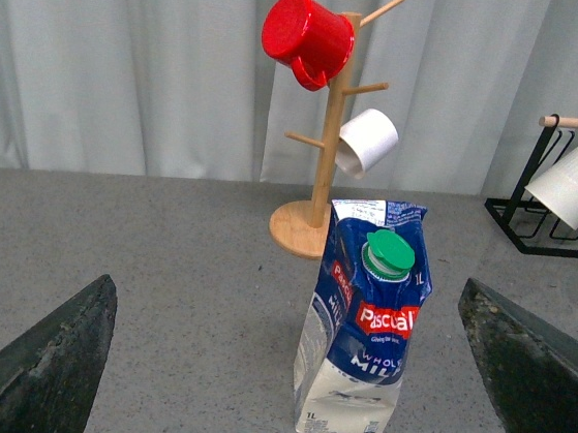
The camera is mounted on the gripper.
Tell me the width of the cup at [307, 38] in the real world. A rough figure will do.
About 7 cm
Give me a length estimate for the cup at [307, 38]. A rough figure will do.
About 9 cm
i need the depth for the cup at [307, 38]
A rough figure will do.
About 38 cm
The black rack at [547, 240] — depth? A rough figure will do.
About 61 cm
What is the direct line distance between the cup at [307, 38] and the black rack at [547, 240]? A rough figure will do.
About 49 cm
